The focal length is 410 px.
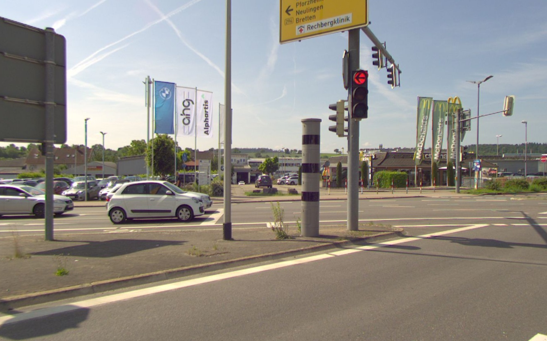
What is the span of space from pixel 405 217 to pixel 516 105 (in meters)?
18.6

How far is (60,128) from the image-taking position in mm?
10537

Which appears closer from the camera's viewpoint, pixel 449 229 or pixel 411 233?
pixel 411 233

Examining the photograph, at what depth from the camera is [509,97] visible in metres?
27.8

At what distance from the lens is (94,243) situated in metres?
9.18

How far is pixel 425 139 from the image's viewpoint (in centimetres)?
4148

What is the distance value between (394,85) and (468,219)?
7.24 m

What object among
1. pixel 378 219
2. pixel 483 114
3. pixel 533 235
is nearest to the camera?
pixel 533 235

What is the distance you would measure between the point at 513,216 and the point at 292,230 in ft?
27.3

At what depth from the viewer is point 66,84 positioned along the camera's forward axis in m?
10.7

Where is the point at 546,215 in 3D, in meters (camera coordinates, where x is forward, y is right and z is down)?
(14.23, 9.30, 1.49)

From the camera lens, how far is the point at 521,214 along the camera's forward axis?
14800mm

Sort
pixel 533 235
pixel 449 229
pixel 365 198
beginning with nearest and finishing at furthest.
pixel 533 235, pixel 449 229, pixel 365 198

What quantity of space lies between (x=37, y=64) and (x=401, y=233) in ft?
32.1

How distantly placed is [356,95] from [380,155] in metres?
47.7

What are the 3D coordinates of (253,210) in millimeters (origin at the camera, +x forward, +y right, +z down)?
(19064, -944, 1803)

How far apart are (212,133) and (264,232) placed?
2242 centimetres

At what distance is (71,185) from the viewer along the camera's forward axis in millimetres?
28913

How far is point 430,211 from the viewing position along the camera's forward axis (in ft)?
54.3

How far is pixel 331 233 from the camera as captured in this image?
9451mm

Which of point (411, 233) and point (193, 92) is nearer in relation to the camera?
point (411, 233)

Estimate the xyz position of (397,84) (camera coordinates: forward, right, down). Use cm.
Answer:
(1829, 549, -368)

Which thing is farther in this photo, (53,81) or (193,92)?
(193,92)
